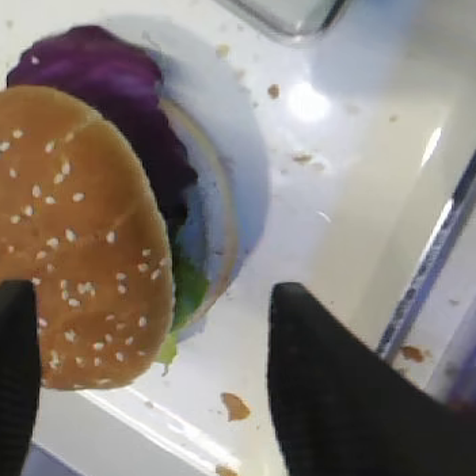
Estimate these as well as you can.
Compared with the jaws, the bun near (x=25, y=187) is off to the left.
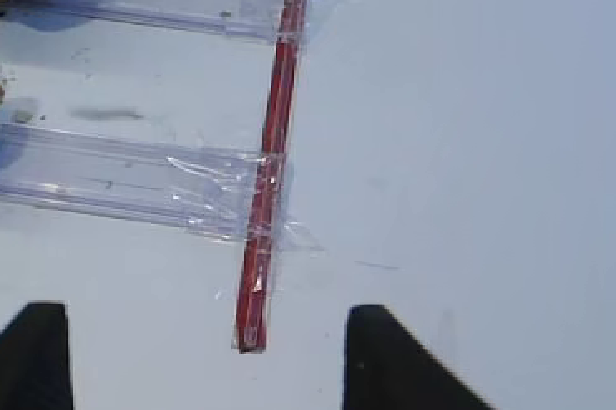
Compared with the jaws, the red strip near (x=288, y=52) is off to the right.
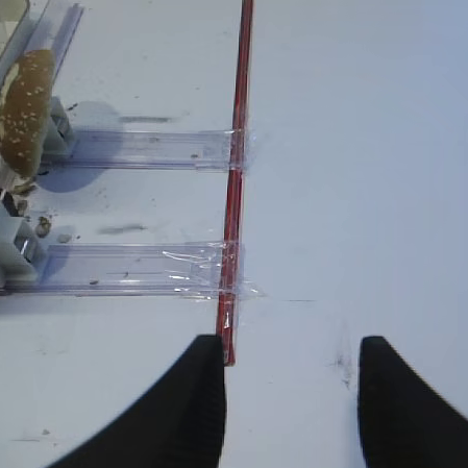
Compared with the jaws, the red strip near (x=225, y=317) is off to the left.
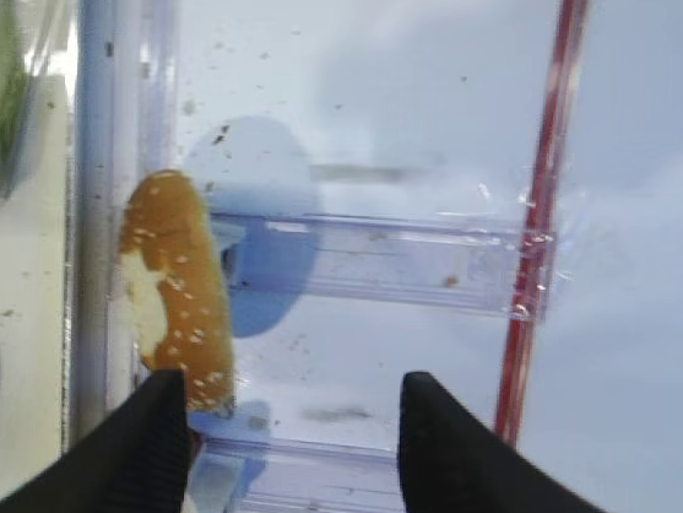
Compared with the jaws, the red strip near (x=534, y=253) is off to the right.
